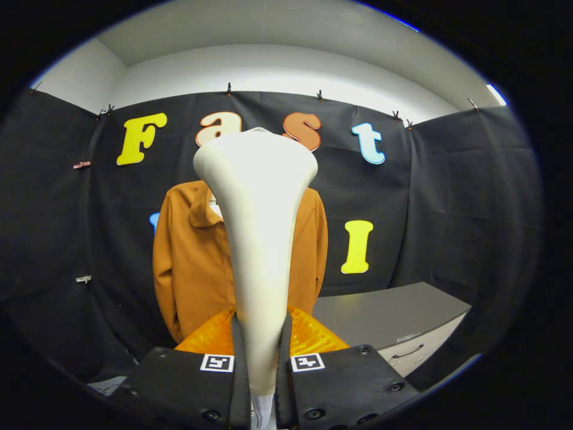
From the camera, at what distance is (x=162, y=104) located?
754 millimetres

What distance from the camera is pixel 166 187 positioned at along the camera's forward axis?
2.509 feet

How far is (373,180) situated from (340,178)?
0.209 metres

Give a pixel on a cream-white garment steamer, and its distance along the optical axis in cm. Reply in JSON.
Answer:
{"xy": [259, 239], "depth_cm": 10.4}

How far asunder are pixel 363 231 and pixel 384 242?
0.571 ft

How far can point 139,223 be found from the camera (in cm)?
72.4

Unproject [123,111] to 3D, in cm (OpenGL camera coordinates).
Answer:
(-93.9, 74.8, -68.8)

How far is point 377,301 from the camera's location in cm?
52.5

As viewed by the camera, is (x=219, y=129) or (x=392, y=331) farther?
(x=219, y=129)

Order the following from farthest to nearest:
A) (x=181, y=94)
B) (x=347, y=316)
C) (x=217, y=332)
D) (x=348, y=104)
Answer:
1. (x=348, y=104)
2. (x=181, y=94)
3. (x=347, y=316)
4. (x=217, y=332)

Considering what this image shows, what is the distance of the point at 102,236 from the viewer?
65.9 centimetres

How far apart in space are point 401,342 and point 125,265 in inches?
45.03

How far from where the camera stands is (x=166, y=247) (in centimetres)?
40.3

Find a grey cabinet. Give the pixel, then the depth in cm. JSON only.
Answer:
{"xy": [390, 313], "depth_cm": 44.2}

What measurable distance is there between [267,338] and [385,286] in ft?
4.030

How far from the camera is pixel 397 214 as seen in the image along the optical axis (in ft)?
3.369

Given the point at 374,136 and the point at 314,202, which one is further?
the point at 374,136

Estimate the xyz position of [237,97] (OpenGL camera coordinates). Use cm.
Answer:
(-23.6, 73.3, -84.5)

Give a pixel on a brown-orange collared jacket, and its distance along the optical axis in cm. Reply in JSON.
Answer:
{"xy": [190, 263], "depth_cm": 40.9}

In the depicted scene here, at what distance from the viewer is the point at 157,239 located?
402mm
